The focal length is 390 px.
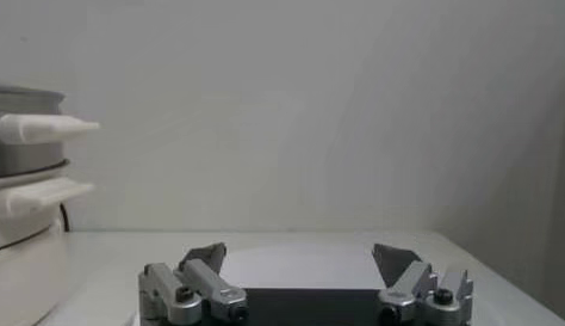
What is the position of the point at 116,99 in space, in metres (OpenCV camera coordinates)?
(-0.281, -0.106, 0.655)

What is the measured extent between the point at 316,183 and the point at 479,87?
0.329m

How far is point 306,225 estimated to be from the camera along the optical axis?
2.282 ft

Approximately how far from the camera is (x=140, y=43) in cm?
64.5

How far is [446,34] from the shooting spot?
0.659m

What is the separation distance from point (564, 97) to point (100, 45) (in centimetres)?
80.5

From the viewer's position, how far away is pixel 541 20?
0.661 metres

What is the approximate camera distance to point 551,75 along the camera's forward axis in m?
0.676

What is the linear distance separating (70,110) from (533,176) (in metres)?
0.821

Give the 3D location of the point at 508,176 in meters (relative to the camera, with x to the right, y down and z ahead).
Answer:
(0.407, 0.024, 0.699)

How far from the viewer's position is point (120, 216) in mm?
680

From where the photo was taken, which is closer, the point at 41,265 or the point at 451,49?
the point at 41,265

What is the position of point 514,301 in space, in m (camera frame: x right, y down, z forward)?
(0.255, 0.152, 0.428)

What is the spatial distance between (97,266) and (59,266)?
13.2cm

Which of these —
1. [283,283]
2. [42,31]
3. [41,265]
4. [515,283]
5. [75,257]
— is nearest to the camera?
[41,265]

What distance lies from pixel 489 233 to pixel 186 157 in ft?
1.847

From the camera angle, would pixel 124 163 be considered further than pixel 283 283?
Yes

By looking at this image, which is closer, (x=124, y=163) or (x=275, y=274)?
(x=275, y=274)

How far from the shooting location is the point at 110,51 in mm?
645

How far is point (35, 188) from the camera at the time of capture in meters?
0.330

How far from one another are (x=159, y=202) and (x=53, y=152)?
1.042 feet

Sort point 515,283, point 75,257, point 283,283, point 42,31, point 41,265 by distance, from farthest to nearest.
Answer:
point 515,283 > point 42,31 > point 75,257 > point 283,283 > point 41,265

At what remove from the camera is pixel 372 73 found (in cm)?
66.4
